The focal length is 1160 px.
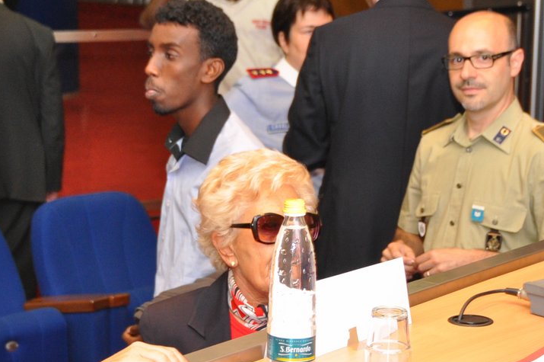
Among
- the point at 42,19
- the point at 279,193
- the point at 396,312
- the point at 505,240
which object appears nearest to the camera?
the point at 396,312

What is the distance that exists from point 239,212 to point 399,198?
5.91ft

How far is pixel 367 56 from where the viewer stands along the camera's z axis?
4.29 metres

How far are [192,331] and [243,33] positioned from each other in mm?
4334

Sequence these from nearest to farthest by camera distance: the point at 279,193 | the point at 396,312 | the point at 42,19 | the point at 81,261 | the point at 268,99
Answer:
the point at 396,312
the point at 279,193
the point at 81,261
the point at 268,99
the point at 42,19

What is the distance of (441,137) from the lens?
12.5 feet

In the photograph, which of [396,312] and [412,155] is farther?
[412,155]

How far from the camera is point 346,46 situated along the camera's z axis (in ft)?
14.1

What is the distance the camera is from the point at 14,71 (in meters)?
5.06

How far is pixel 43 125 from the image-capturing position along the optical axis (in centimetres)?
525

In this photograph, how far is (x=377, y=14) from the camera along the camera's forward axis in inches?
171

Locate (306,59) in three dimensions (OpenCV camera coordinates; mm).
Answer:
(129, -456, 4389)

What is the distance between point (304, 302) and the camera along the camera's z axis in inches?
86.4

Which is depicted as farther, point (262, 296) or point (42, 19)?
point (42, 19)

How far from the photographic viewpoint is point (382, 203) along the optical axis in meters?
4.36

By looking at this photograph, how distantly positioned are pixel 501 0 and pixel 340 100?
561cm

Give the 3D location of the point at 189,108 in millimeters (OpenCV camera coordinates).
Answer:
(-269, -236, 3834)

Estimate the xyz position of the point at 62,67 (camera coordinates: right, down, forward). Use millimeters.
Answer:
(-1221, -656, 6834)

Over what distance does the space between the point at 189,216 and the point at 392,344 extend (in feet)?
4.54

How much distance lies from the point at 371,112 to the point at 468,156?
0.72 metres

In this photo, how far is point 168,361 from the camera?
7.14 feet

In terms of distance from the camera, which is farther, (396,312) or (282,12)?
(282,12)

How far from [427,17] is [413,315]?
192cm
